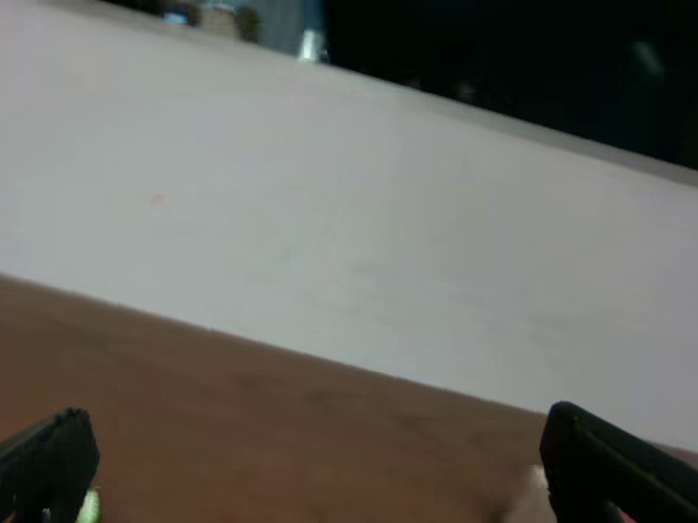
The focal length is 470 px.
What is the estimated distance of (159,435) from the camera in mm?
432

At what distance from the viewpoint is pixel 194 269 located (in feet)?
2.042

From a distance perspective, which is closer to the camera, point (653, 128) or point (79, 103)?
point (79, 103)

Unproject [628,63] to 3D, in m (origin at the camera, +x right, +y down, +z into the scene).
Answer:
(0.376, -0.268, 0.668)

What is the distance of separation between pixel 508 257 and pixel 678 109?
0.323 meters

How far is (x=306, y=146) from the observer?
57.8 cm

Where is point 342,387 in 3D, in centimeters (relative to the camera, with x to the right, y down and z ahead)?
(-1.0, 16.4, 61.8)

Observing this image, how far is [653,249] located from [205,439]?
60.3cm

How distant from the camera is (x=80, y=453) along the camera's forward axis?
8.6 centimetres

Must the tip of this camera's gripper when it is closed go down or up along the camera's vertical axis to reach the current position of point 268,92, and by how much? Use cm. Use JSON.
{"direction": "up", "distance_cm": 23.6}

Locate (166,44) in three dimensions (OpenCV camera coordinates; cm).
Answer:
(-21.4, -25.5, 53.4)

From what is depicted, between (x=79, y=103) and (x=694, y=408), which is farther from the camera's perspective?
(x=694, y=408)

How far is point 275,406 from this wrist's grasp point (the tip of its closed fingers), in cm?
46.2

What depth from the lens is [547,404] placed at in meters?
0.720

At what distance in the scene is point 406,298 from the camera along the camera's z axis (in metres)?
0.649

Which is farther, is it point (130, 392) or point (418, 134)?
point (418, 134)

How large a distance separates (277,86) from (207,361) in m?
0.345

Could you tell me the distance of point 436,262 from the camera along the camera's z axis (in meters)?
0.634

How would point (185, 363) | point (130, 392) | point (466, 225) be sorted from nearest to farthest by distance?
point (130, 392) < point (185, 363) < point (466, 225)

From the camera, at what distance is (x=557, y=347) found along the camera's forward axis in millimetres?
689

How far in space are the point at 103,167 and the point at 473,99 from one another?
1.641 ft

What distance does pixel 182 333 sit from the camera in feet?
2.040

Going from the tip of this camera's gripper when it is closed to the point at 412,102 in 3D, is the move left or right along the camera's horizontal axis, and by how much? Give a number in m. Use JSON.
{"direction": "right", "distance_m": 0.083}

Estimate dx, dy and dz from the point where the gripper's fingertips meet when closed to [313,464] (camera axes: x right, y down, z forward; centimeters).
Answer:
(-2.7, 16.7, 36.9)

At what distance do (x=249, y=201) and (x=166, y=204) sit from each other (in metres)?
0.109

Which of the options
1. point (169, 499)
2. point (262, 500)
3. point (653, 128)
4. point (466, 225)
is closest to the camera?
point (169, 499)

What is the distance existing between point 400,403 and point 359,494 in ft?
0.632
